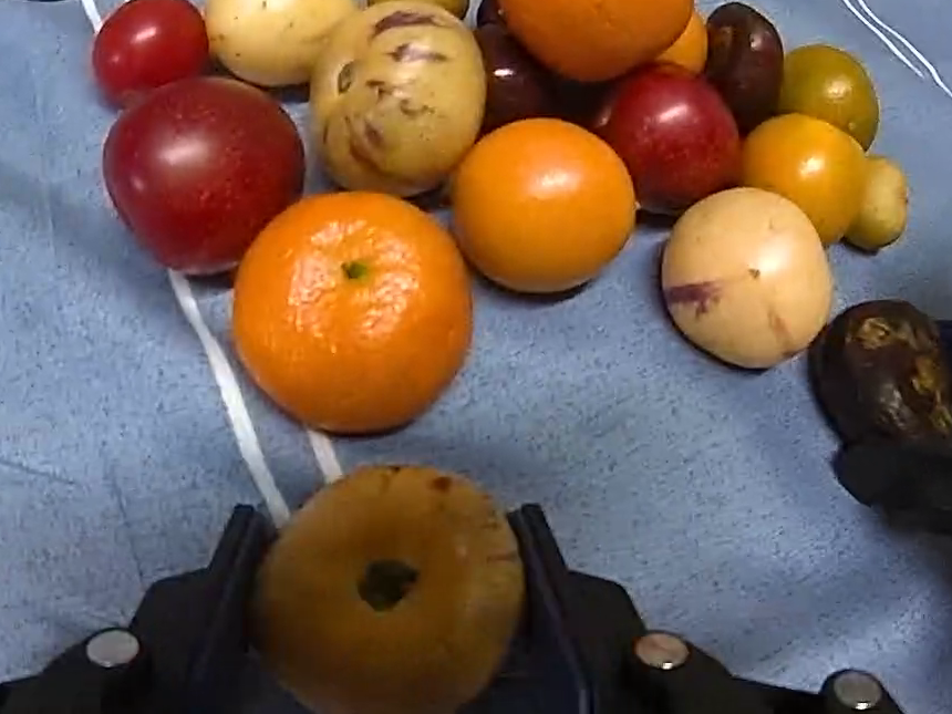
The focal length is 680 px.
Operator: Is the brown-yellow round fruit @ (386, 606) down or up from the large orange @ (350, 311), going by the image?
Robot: down
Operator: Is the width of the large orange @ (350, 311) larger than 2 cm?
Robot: yes
